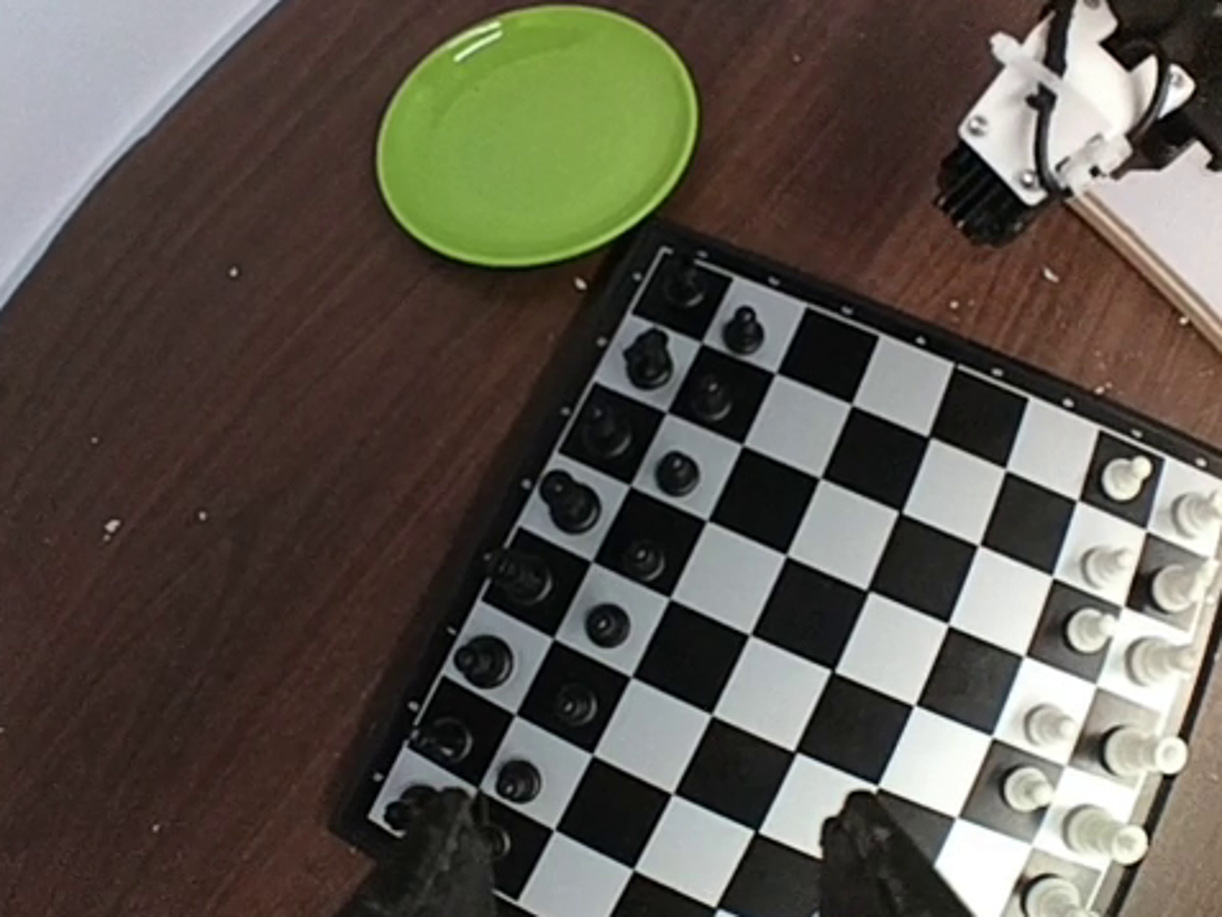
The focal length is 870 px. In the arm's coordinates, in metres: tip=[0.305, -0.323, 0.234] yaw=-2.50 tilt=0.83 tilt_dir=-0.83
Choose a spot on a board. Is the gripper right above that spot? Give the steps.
Board: at (854, 603)
Going straight down, the gripper lands at: (718, 766)
Error right in the image ≈ 0.049 m
Error up in the image ≈ 0.057 m
Image right, in the arm's axes = (cos(yaw), sin(yaw)) = (cos(-2.50), sin(-2.50)) = (-0.801, -0.598)
Image up, in the arm's axes = (-sin(yaw), cos(yaw)) = (0.598, -0.801)
Move = error right × image right + error up × image up = 0.049 × (-0.801, -0.598) + 0.057 × (0.598, -0.801) = (-0.005, -0.075) m
Target = tip + move = (0.305, -0.323) + (-0.005, -0.075) = (0.300, -0.398) m
Distance to move = √((-0.005)² + (-0.075)²) = 0.075 m
Lined up (within 0.02 m)? 0.075 ≥ 0.02, so no
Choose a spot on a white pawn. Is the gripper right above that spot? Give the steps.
White pawn: at (1125, 477)
Going straight down, the gripper lands at: (718, 766)
Error right in the image ≈ 0.160 m
Error up in the image ≈ 0.097 m
Image right, in the arm's axes = (cos(yaw), sin(yaw)) = (cos(-2.50), sin(-2.50)) = (-0.801, -0.598)
Image up, in the arm's axes = (-sin(yaw), cos(yaw)) = (0.598, -0.801)
Move = error right × image right + error up × image up = 0.160 × (-0.801, -0.598) + 0.097 × (0.598, -0.801) = (-0.070, -0.173) m
Target = tip + move = (0.305, -0.323) + (-0.070, -0.173) = (0.235, -0.496) m
Distance to move = √((-0.070)² + (-0.173)²) = 0.187 m
Lined up (within 0.02 m)? 0.187 ≥ 0.02, so no
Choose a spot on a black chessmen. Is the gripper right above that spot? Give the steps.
Black chessmen: at (575, 503)
Going straight down, the gripper lands at: (718, 766)
Error right in the image ≈ -0.048 m
Error up in the image ≈ 0.091 m
Image right, in the arm's axes = (cos(yaw), sin(yaw)) = (cos(-2.50), sin(-2.50)) = (-0.801, -0.598)
Image up, in the arm's axes = (-sin(yaw), cos(yaw)) = (0.598, -0.801)
Move = error right × image right + error up × image up = -0.048 × (-0.801, -0.598) + 0.091 × (0.598, -0.801) = (0.093, -0.044) m
Target = tip + move = (0.305, -0.323) + (0.093, -0.044) = (0.398, -0.367) m
Distance to move = √(0.093² + (-0.044)²) = 0.103 m
Lined up (within 0.02 m)? 0.103 ≥ 0.02, so no
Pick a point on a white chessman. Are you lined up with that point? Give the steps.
White chessman: at (1200, 513)
Going straight down, the gripper lands at: (718, 766)
Error right in the image ≈ 0.191 m
Error up in the image ≈ 0.080 m
Image right, in the arm's axes = (cos(yaw), sin(yaw)) = (cos(-2.50), sin(-2.50)) = (-0.801, -0.598)
Image up, in the arm's axes = (-sin(yaw), cos(yaw)) = (0.598, -0.801)
Move = error right × image right + error up × image up = 0.191 × (-0.801, -0.598) + 0.080 × (0.598, -0.801) = (-0.105, -0.178) m
Target = tip + move = (0.305, -0.323) + (-0.105, -0.178) = (0.200, -0.501) m
Distance to move = √((-0.105)² + (-0.178)²) = 0.207 m
Lined up (within 0.02 m)? 0.207 ≥ 0.02, so no
